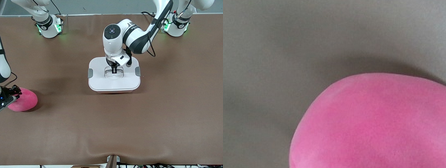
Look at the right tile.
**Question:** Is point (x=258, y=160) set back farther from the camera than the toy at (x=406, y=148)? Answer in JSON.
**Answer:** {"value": true}

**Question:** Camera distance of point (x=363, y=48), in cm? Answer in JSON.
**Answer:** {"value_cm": 28.0}

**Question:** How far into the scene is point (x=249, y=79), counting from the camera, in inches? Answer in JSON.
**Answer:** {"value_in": 12.3}

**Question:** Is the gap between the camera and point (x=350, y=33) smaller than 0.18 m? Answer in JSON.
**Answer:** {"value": false}

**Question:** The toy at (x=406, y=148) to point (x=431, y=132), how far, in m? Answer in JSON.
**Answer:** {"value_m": 0.020}

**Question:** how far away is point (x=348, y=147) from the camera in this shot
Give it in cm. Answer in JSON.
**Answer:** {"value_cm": 18.2}

